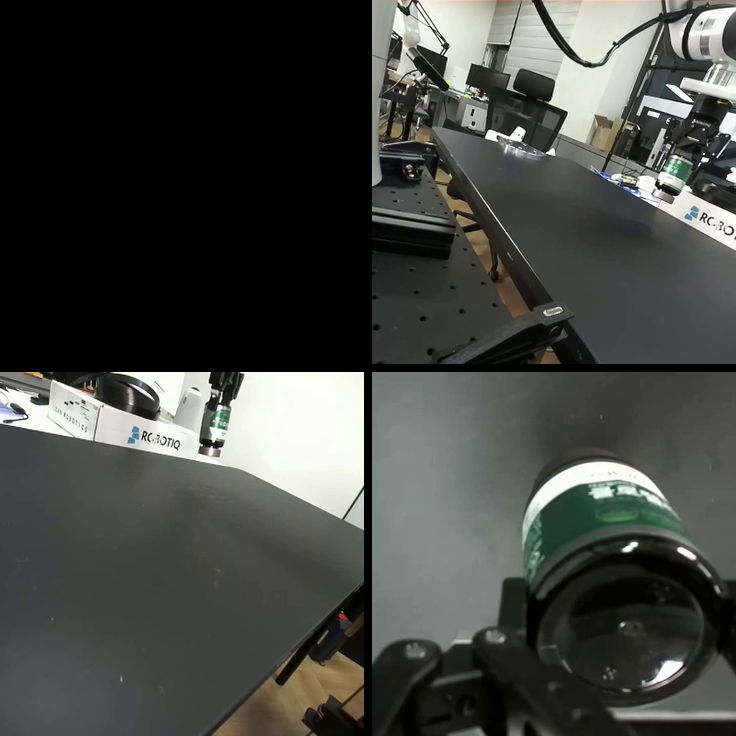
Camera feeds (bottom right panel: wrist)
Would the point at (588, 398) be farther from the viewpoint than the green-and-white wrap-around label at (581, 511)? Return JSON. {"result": true}
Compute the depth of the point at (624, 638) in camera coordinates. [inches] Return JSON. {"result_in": 6.0}
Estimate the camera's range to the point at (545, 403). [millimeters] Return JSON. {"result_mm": 310}
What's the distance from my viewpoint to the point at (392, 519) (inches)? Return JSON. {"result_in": 12.7}
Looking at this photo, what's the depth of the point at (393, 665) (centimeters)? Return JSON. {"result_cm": 10.7}
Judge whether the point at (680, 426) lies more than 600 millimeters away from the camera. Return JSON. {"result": false}
